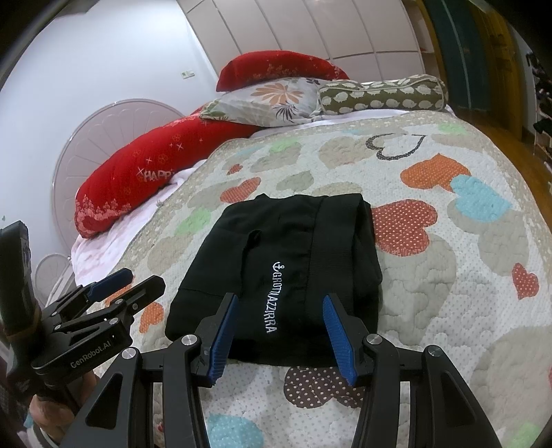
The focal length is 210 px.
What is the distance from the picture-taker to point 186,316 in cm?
18.5

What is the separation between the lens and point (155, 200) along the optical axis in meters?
0.693

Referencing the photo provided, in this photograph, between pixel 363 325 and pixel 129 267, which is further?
pixel 129 267

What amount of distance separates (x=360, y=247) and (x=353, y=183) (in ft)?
0.506

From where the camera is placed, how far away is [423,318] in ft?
0.451

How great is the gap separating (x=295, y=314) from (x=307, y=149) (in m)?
0.390

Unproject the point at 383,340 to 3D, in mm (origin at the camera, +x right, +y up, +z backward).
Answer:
(43, -40, -73)

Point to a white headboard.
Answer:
(104,138)

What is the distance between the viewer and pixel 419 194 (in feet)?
0.736

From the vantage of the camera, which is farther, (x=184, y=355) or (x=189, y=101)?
(x=189, y=101)

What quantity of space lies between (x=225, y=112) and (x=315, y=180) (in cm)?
55.3

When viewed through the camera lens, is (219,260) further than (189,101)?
No

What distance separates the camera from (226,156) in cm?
62.1

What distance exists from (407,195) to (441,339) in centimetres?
18.3

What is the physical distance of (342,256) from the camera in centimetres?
16.9

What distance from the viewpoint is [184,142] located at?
67.1cm

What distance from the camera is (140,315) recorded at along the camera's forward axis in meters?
0.271

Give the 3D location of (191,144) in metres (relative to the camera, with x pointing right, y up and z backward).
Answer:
(-0.318, 0.367, -0.682)
